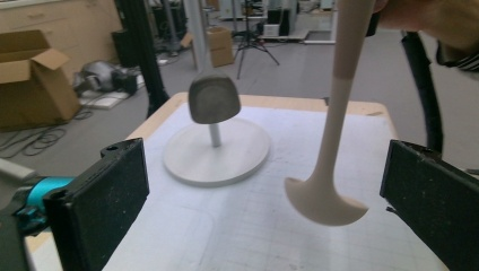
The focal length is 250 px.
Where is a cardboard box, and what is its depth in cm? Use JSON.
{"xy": [38, 101], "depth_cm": 179.8}
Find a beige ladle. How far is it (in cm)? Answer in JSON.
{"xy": [331, 209], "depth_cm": 22.7}
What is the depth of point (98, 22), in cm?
275.7
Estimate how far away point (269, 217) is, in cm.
34.9
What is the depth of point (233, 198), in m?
0.383
